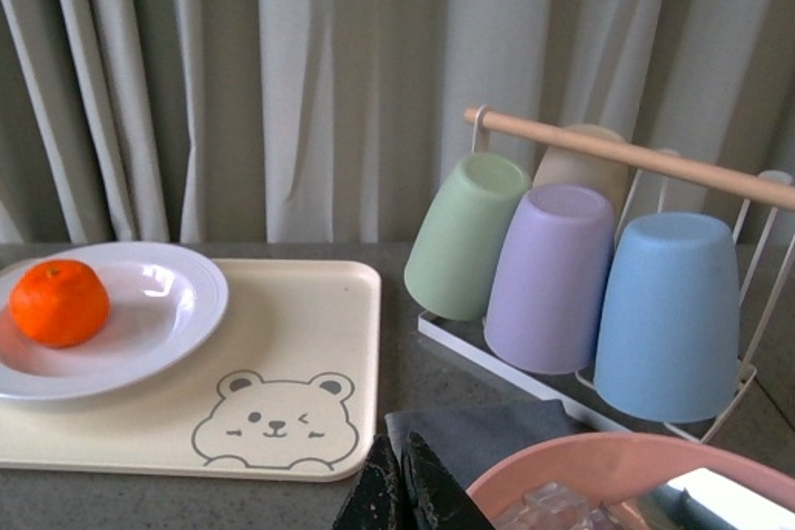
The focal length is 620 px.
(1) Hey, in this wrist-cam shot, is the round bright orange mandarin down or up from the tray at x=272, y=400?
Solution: up
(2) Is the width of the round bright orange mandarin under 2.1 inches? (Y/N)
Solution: N
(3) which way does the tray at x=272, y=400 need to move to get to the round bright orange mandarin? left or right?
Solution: left
